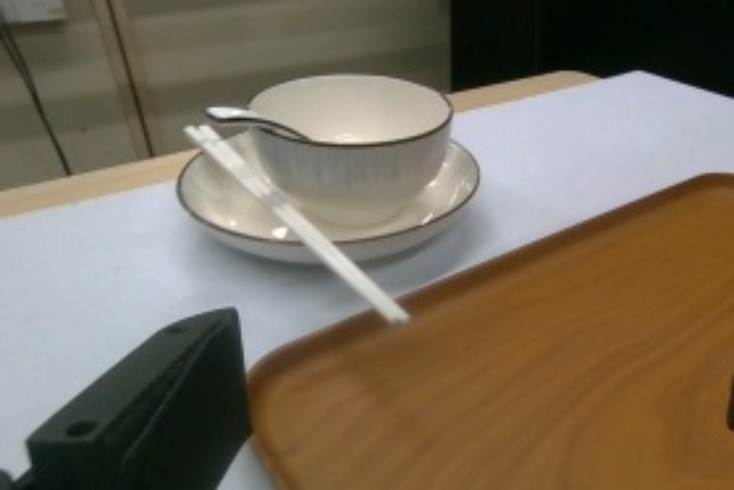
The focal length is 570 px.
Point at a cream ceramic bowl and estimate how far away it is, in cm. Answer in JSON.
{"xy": [352, 171], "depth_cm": 28.7}
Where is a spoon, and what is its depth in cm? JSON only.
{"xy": [221, 113], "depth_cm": 26.6}
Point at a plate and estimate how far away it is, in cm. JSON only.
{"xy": [226, 210], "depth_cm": 35.1}
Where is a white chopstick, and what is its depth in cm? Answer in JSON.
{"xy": [287, 210], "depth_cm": 29.6}
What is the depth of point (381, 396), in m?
0.236
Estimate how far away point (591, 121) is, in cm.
52.1
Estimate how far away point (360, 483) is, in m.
0.203
